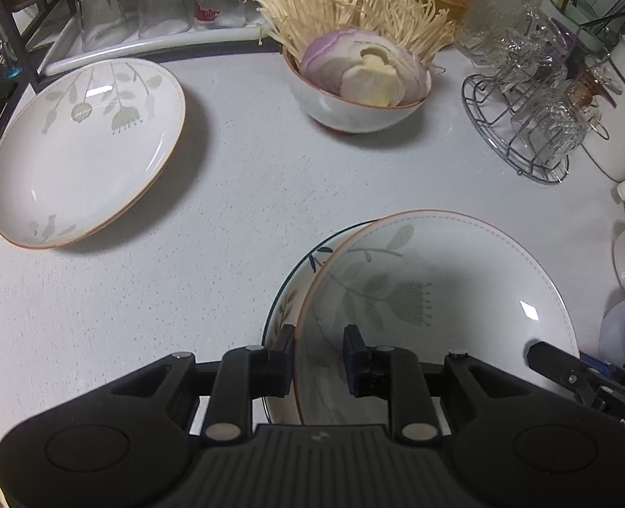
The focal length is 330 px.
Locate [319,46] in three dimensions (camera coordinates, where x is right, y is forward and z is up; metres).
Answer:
(0.003, 0.184, 0.132)

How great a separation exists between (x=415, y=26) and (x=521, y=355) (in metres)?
0.26

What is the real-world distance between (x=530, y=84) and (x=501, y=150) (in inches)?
3.28

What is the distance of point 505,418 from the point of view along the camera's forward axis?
57 millimetres

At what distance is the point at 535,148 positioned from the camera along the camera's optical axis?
0.28 metres

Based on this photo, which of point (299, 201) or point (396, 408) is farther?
point (299, 201)

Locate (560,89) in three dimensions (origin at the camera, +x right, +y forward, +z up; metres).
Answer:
(0.235, 0.223, 0.158)

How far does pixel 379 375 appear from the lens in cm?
10.0

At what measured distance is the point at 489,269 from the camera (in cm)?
19.3

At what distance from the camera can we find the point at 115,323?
19.1cm

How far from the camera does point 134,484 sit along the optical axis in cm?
4.1

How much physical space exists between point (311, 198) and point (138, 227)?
5.10 inches

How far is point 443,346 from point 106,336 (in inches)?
8.80

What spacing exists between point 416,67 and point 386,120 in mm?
48

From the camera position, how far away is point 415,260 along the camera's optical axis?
197 millimetres

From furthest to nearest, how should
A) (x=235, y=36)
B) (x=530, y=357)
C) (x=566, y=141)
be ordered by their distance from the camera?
(x=235, y=36)
(x=566, y=141)
(x=530, y=357)

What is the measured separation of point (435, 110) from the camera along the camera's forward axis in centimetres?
31.2

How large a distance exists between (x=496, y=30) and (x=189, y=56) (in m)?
0.35

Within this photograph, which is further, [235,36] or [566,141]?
[235,36]

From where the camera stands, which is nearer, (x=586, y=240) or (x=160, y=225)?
(x=160, y=225)

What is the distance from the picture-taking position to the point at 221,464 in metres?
0.05

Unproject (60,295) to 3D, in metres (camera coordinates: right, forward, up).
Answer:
(-0.181, 0.188, -0.029)

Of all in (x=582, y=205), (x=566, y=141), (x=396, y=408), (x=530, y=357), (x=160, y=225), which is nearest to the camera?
(x=396, y=408)
